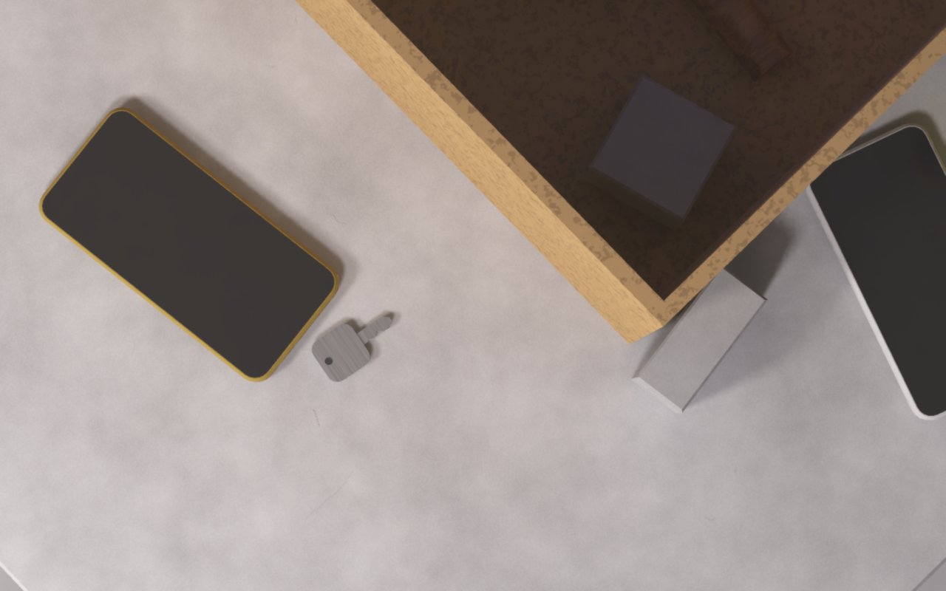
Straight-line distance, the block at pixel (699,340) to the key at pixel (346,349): 17.8 cm.
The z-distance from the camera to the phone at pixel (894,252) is 110.8 cm.
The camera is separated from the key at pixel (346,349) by 111.2 cm.
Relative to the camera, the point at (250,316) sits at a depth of 110.9 cm.
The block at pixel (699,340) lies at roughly 107.8 cm from the camera.
